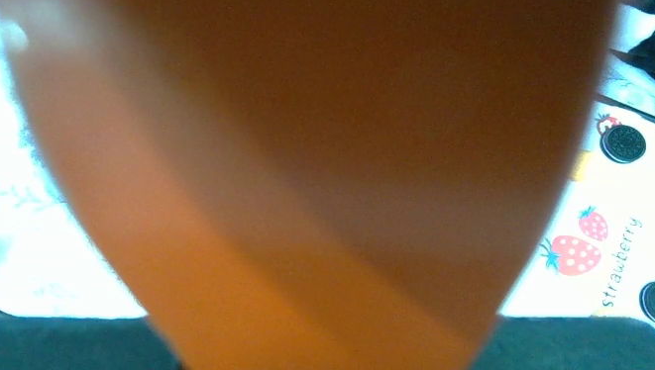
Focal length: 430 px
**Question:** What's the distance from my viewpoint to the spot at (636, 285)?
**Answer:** 0.454m

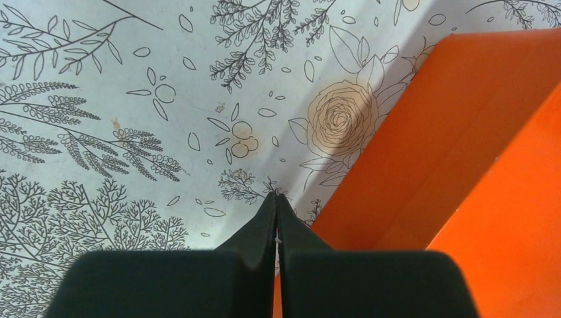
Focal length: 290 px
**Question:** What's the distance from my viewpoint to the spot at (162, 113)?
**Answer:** 0.123m

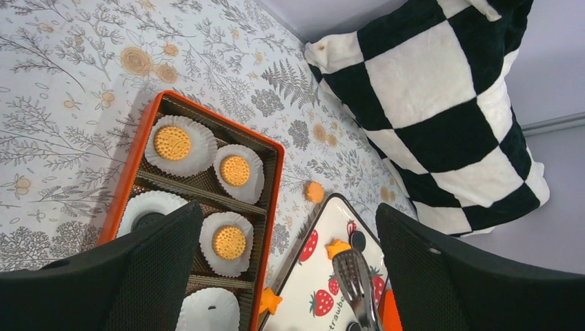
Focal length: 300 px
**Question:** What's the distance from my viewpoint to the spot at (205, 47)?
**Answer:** 0.472m

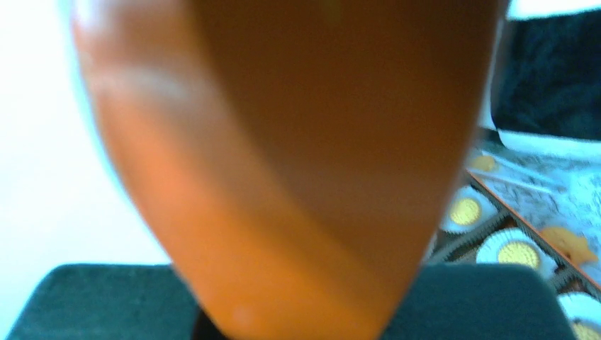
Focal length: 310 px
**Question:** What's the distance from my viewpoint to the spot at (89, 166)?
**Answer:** 0.705m

